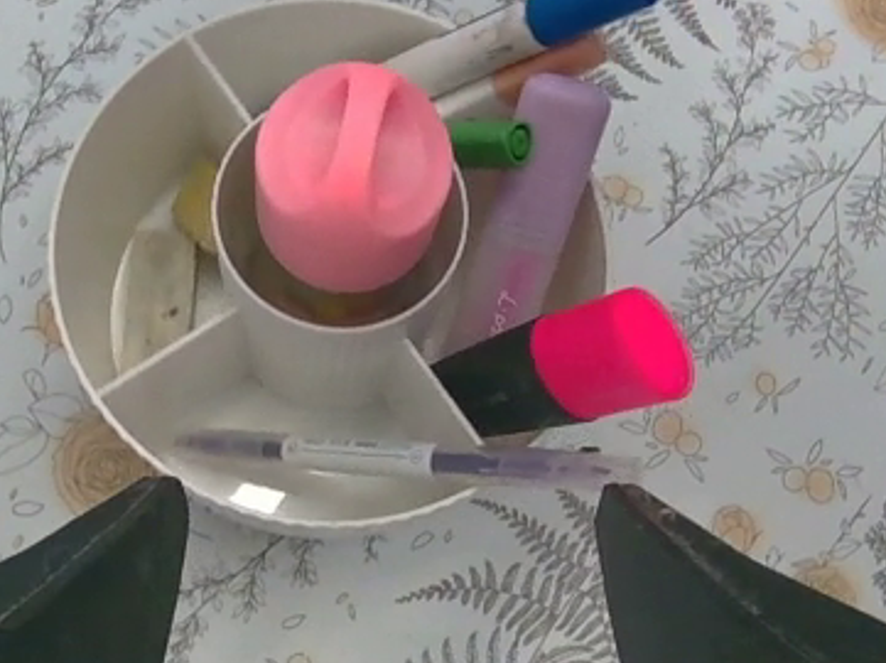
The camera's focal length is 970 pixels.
* **remaining stroke from fingertips to the organiser at (190, 101):** 0.162 m
* **gripper tip distance to the floral table cover at (877, 180):** 0.321 m
* **sideways move to the organiser at (190, 101):** 0.060 m to the left
